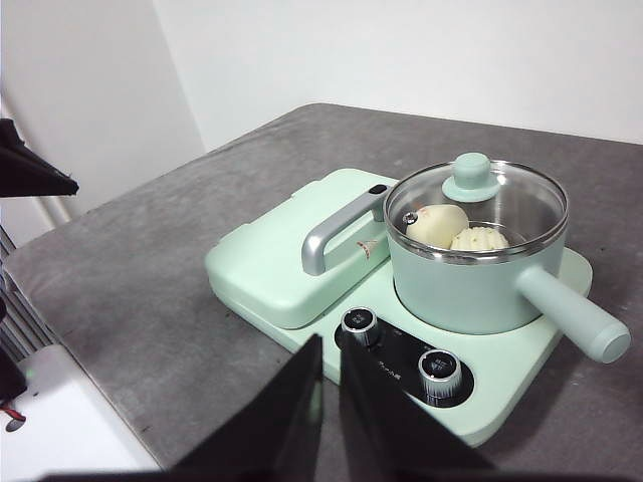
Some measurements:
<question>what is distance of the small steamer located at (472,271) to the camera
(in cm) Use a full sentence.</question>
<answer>The small steamer located at (472,271) is at a depth of 36 cm.</answer>
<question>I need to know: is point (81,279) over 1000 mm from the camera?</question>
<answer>Nope.</answer>
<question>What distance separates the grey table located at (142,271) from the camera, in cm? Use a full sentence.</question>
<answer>From where the picture was taken, the grey table located at (142,271) is about 68 cm away.</answer>
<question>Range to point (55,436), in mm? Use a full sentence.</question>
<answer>Seen from the camera, point (55,436) lies at a depth of 463 mm.</answer>
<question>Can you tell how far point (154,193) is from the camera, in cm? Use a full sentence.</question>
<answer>From the lens, point (154,193) is about 90 cm away.</answer>
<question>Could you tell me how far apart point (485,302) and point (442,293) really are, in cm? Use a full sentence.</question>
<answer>A string stretched from point (485,302) to point (442,293) would measure 3 cm.</answer>
